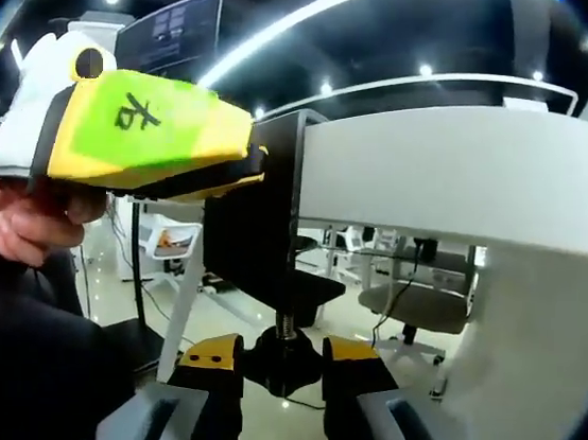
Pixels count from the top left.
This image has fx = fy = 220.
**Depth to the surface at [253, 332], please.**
124.4 cm.

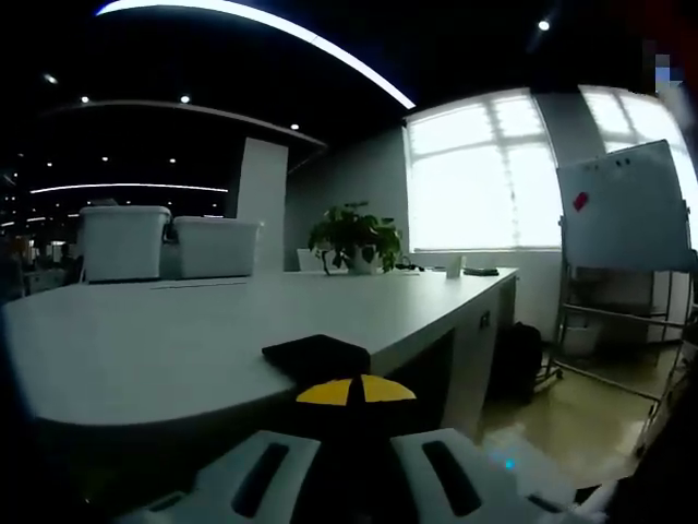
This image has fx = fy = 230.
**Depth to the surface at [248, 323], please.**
21.5 cm.

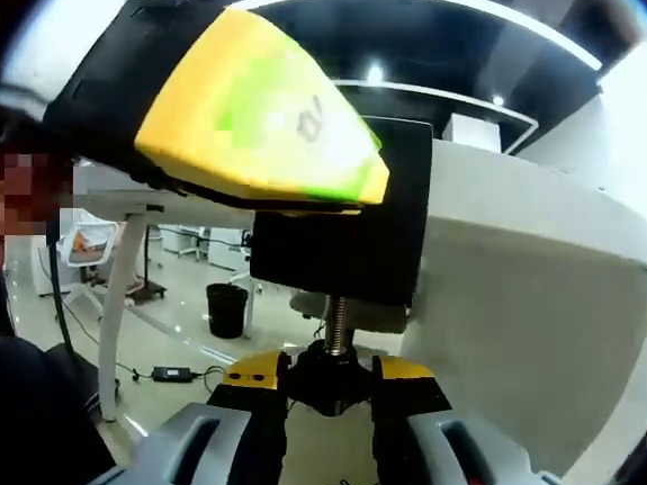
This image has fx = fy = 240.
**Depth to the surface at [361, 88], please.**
296.3 cm.

